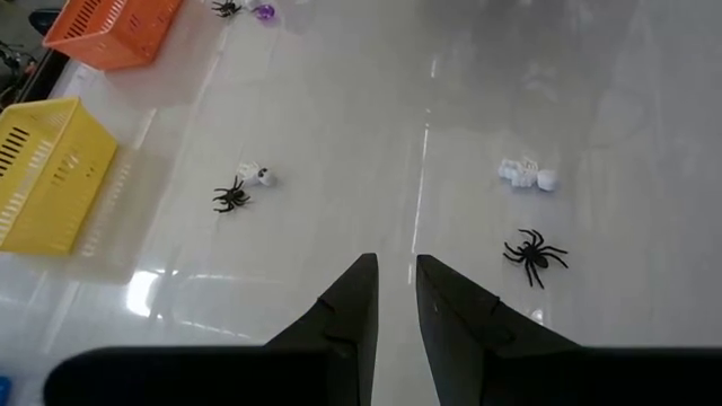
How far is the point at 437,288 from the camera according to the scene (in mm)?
83

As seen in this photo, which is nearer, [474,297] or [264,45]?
[474,297]

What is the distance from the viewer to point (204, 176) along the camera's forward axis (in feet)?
1.054

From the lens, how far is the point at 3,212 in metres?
0.367

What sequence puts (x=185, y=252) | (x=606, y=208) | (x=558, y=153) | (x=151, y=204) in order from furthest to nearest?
(x=151, y=204) → (x=185, y=252) → (x=558, y=153) → (x=606, y=208)

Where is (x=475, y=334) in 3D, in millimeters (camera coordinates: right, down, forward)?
(19, 22, 63)

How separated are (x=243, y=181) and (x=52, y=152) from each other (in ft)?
0.571

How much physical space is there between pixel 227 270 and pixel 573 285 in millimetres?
230

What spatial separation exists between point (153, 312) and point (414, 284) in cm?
20.5

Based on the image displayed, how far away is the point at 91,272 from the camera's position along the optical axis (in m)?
0.322

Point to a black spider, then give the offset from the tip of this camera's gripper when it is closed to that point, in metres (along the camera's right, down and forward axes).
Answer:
[536,254], offset (0.088, 0.008, 0.098)

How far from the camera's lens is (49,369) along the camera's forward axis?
0.293 meters

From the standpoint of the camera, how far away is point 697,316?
0.175 metres

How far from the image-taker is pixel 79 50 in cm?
40.8

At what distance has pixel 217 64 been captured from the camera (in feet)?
1.251

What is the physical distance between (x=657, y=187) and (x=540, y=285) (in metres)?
0.086

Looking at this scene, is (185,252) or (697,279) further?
(185,252)

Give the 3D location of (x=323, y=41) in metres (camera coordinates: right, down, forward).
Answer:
(-0.039, -0.155, 0.341)
